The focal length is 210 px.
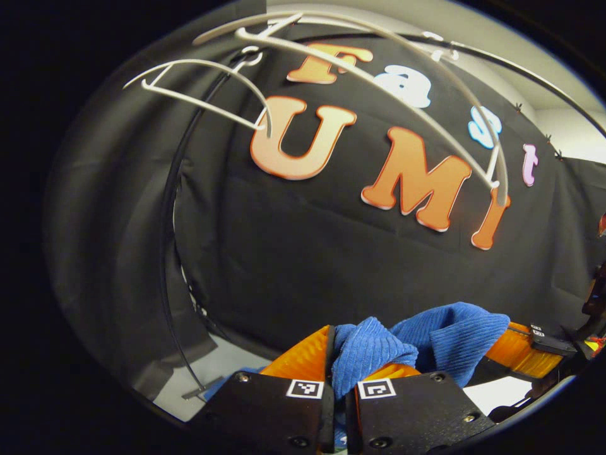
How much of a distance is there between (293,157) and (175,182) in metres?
0.460

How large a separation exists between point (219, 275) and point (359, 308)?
0.582m

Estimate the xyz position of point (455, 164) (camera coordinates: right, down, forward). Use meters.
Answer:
(0.511, -0.256, 0.517)

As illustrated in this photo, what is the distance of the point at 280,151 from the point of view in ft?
2.031

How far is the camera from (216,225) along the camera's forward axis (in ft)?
2.402

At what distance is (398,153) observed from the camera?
558 millimetres

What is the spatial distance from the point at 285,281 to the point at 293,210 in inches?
11.43

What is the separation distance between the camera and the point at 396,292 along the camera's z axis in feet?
2.079

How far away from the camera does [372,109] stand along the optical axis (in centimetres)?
53.9

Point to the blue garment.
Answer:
(374, 354)

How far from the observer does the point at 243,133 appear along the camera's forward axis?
0.638m

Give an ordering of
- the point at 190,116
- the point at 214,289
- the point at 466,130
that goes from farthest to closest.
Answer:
the point at 214,289, the point at 190,116, the point at 466,130

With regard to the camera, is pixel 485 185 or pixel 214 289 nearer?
pixel 485 185

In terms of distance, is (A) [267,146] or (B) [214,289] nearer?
(A) [267,146]

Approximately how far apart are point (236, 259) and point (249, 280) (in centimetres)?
10.4

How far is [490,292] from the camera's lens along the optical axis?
525 mm

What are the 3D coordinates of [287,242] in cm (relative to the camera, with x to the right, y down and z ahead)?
(-5.3, 5.7, 68.1)

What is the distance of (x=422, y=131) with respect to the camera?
1.709 ft
